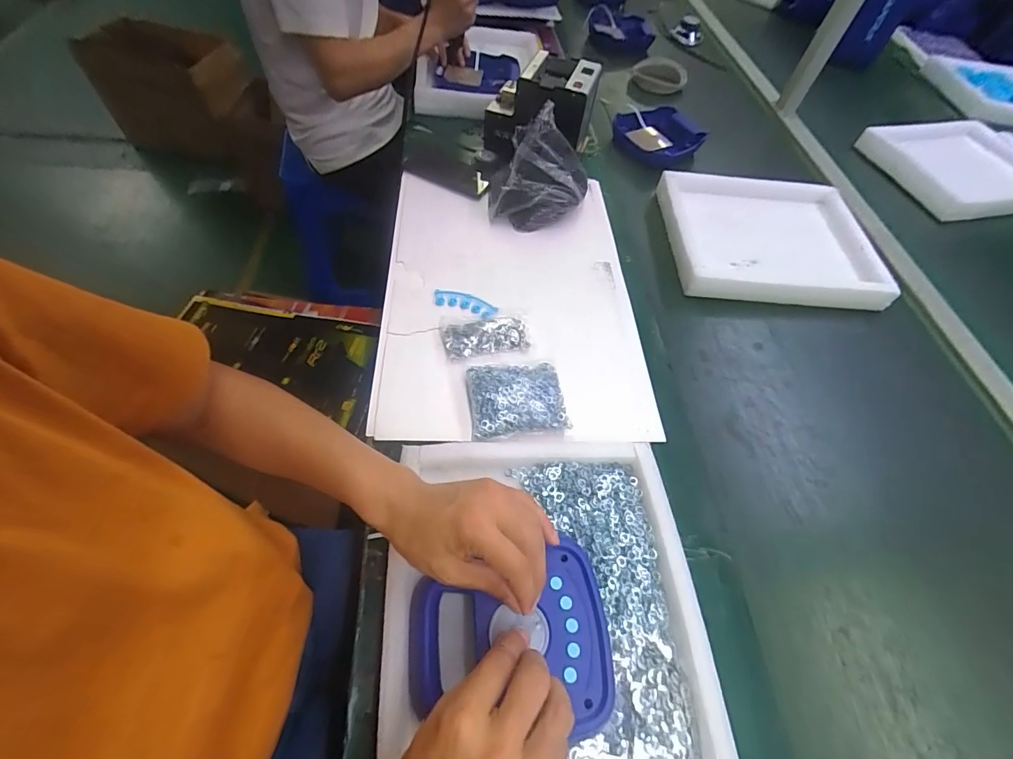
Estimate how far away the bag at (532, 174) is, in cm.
72.3
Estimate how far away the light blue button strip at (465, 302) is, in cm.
64.0
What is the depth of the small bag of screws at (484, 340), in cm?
60.4
